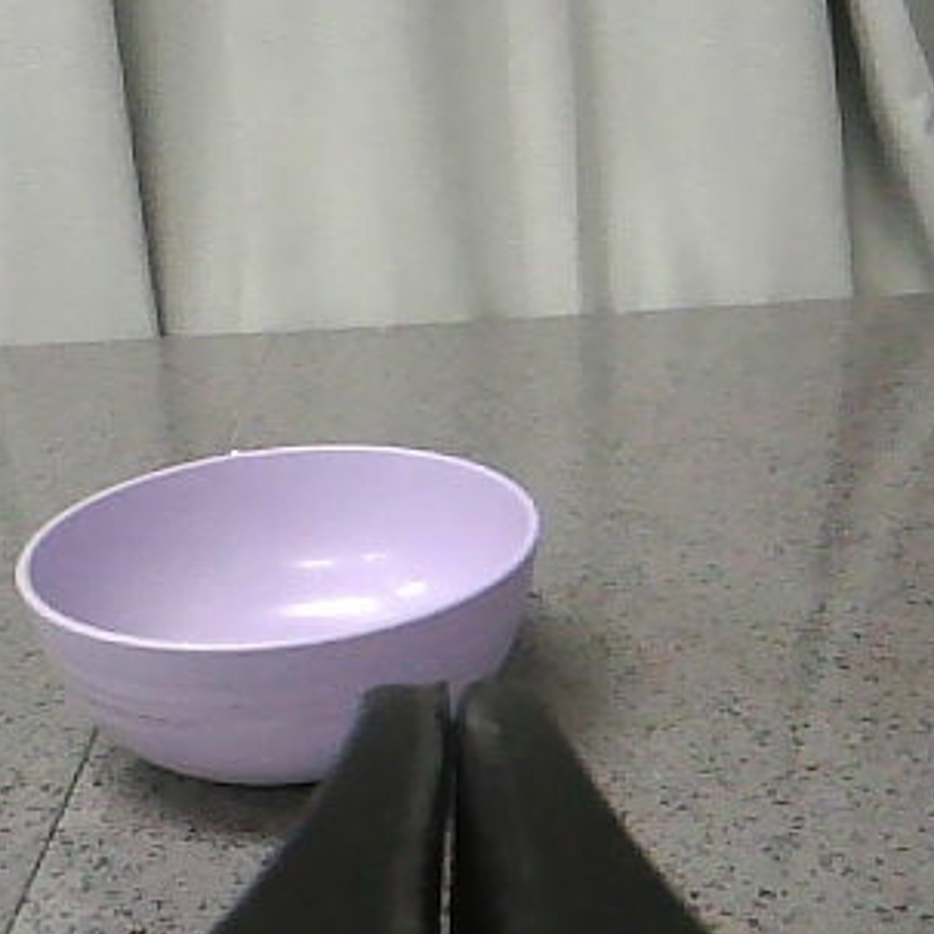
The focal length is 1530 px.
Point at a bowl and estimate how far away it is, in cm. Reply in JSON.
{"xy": [229, 599], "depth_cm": 44.4}
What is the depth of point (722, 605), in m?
0.479
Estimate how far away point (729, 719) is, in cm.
41.1
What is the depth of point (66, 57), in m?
0.796
